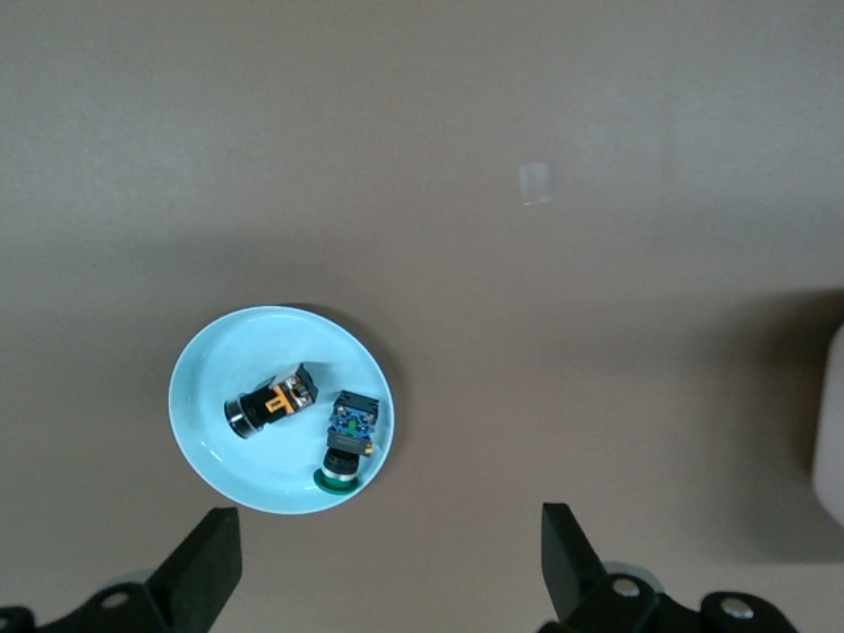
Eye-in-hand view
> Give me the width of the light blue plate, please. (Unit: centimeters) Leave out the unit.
18.6
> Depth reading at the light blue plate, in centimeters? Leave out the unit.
45.1
